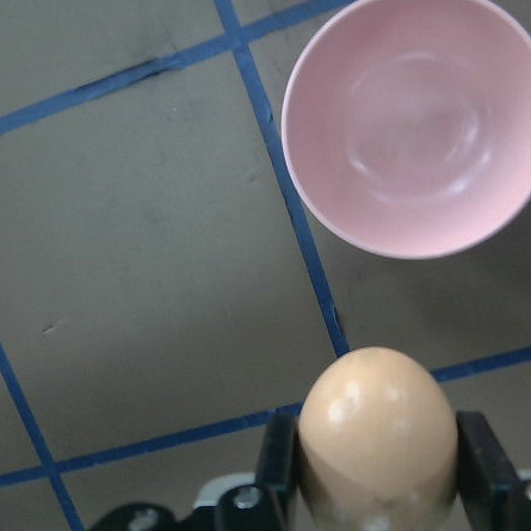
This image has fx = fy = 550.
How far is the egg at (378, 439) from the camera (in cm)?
14.1
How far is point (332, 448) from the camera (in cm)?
13.5
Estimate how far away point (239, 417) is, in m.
0.380
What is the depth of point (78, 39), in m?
0.341
